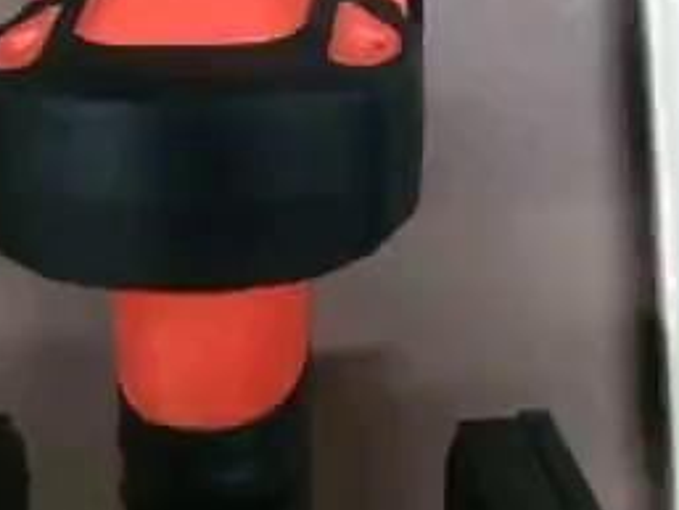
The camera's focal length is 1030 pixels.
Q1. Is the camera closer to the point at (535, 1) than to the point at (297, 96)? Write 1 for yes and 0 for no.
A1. 0

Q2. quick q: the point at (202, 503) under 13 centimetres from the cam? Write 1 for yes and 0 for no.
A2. 0

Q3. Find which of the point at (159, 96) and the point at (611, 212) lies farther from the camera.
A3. The point at (611, 212), it's more distant.

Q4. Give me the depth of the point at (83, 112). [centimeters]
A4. Looks like 12.7 centimetres.

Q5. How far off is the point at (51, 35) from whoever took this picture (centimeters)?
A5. I'd say 14.1 centimetres.

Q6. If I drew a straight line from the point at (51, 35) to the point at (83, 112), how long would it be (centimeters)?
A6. Looks like 2.1 centimetres.

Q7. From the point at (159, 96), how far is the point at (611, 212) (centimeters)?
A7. I get 12.8 centimetres.

